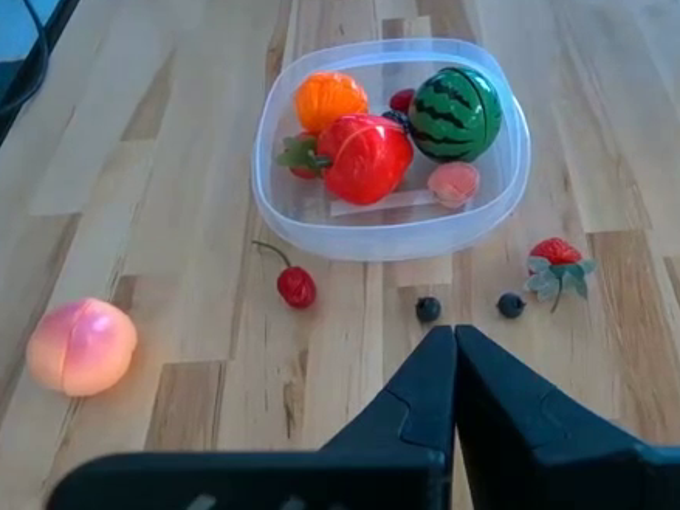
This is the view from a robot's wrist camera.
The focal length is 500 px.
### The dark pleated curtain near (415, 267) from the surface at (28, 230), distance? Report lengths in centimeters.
Not found.

